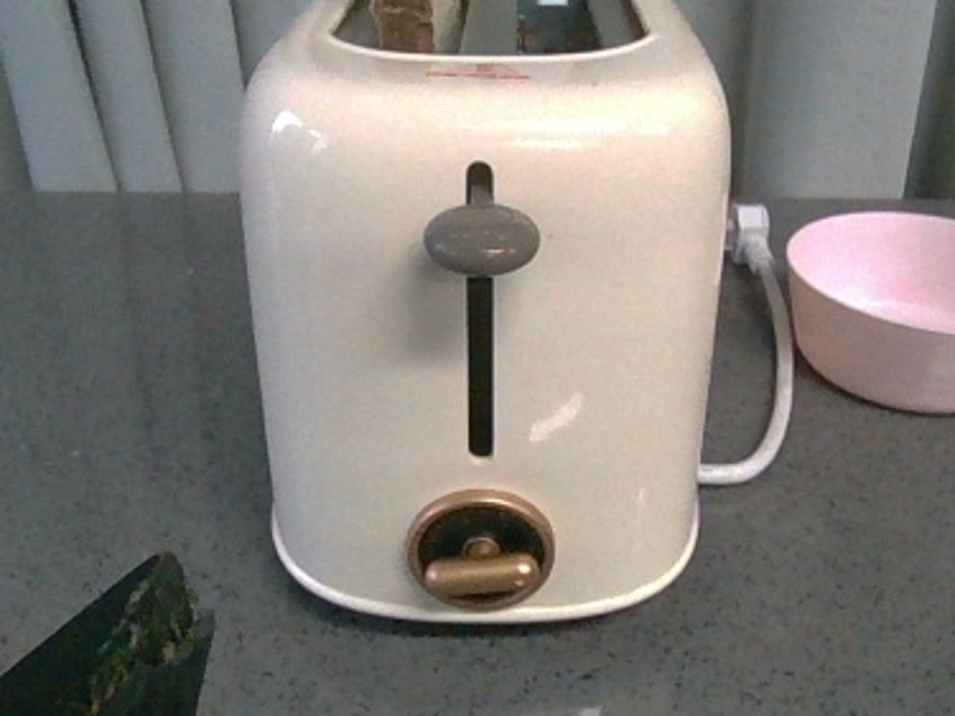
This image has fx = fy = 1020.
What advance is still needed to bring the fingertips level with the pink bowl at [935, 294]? 346 mm
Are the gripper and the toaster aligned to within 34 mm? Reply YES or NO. YES
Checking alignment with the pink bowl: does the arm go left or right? right
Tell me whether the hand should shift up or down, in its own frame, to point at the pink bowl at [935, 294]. down
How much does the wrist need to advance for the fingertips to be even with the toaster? 118 mm
